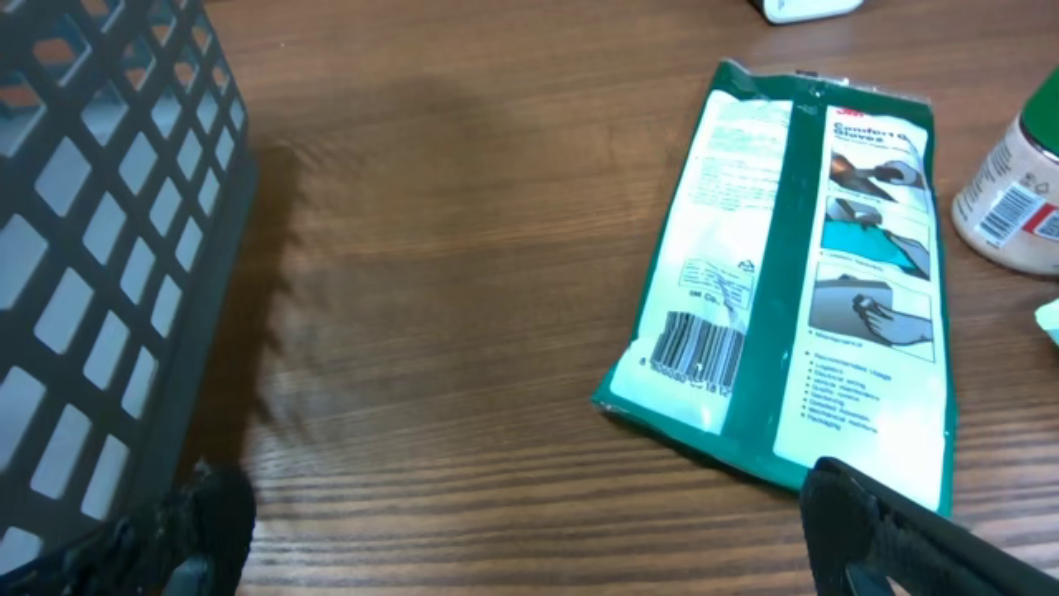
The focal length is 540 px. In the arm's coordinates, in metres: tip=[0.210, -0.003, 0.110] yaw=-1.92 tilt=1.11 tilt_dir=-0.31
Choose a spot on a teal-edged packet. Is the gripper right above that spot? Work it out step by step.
Teal-edged packet: at (781, 366)
Spot straight below the gripper: below the image
Error right in the image ≈ 0.099 m
Error up in the image ≈ 0.086 m
Image right, in the arm's axes = (cos(yaw), sin(yaw)) = (cos(-1.92), sin(-1.92)) = (-0.342, -0.940)
Image up, in the arm's axes = (-sin(yaw), cos(yaw)) = (0.940, -0.342)
Move = error right × image right + error up × image up = 0.099 × (-0.342, -0.940) + 0.086 × (0.940, -0.342) = (0.047, -0.122) m
Goal = tip + move = (0.210, -0.003) + (0.047, -0.122) = (0.257, -0.125) m
Distance to move = √(0.047² + (-0.122)²) = 0.131 m
Lined up (within 0.02 m)? 0.131 ≥ 0.02, so no
